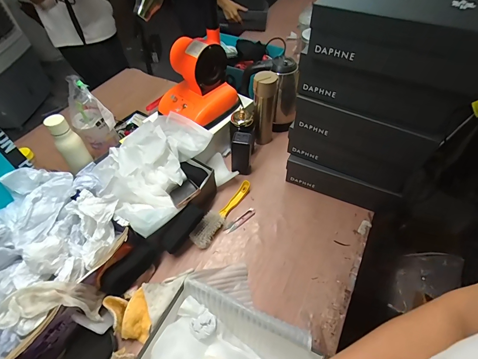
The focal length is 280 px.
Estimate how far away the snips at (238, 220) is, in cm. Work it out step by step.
Opposite edges: (225, 230), (254, 209)
Real size across the view ≈ 9.9 cm
Size in the image = √((254 - 225)² + (230 - 209)²) = 36 px
Depth = focal length · real size / size in the image = 280 · 9.9 / 36 = 77.0 cm
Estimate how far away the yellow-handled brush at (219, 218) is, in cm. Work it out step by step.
Opposite edges: (247, 180), (195, 245)
Real size across the view ≈ 23.0 cm
Size in the image = √((247 - 195)² + (245 - 180)²) = 83 px
Depth = focal length · real size / size in the image = 280 · 23.0 / 83 = 77.6 cm
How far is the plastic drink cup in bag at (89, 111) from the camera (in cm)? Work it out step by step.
Opposite edges: (66, 77), (117, 144)
Real size across the view ≈ 23.9 cm
Size in the image = √((117 - 66)² + (144 - 77)²) = 84 px
Depth = focal length · real size / size in the image = 280 · 23.9 / 84 = 79.7 cm
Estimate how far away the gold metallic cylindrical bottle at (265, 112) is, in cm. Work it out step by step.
Opposite edges: (266, 71), (260, 144)
Real size across the view ≈ 23.2 cm
Size in the image = √((266 - 260)² + (144 - 71)²) = 73 px
Depth = focal length · real size / size in the image = 280 · 23.2 / 73 = 89.0 cm
